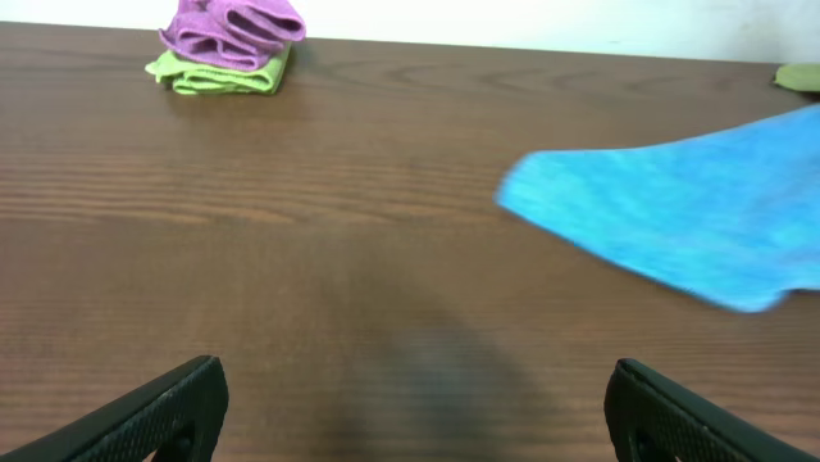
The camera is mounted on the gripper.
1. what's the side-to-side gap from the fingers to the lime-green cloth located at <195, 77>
left by 220 mm
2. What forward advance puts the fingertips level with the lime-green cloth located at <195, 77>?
about 371 mm
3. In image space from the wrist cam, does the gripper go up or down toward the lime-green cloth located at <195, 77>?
up
